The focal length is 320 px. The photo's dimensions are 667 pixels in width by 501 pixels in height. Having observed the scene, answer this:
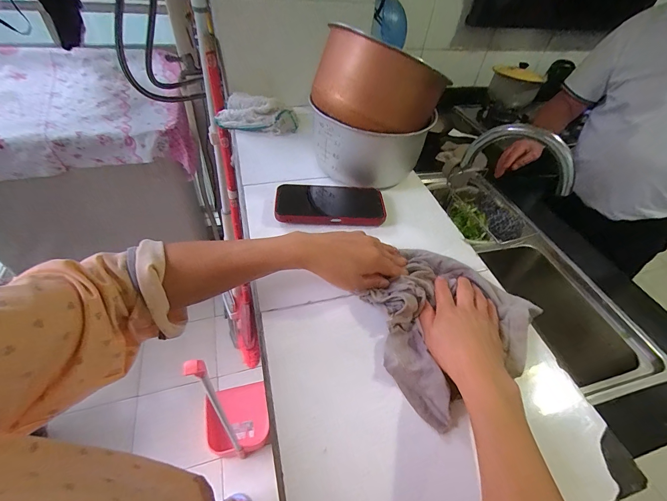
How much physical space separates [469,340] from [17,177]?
4.174 feet

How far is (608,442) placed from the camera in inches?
11.85

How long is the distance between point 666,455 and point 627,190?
128.6 cm

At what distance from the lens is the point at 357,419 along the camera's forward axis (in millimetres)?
295

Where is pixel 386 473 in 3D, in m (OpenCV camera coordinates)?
(0.045, 0.190, 0.270)

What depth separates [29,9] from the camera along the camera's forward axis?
965 millimetres

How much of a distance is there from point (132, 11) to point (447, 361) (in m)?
1.56

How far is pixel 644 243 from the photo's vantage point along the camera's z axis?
1020 millimetres

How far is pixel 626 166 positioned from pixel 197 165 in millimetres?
1346

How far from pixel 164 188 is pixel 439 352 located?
104.0 centimetres

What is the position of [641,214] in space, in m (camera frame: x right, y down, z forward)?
(0.874, -0.101, 0.896)

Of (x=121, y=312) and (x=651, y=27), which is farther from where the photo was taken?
(x=651, y=27)

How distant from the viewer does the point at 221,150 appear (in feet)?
2.52

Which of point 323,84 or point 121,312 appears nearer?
point 121,312

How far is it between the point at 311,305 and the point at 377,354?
9.5cm

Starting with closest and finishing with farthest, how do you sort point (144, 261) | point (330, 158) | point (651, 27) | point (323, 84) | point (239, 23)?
point (144, 261) → point (323, 84) → point (330, 158) → point (239, 23) → point (651, 27)

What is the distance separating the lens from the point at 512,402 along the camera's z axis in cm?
25.7

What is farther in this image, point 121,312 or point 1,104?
point 1,104

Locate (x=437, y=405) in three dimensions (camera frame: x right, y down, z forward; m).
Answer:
(0.099, 0.148, 0.301)

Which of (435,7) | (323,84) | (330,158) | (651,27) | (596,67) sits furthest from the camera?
(435,7)

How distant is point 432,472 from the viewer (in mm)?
271

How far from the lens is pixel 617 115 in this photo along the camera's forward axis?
35.03 inches

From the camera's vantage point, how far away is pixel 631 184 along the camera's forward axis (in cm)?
88.5
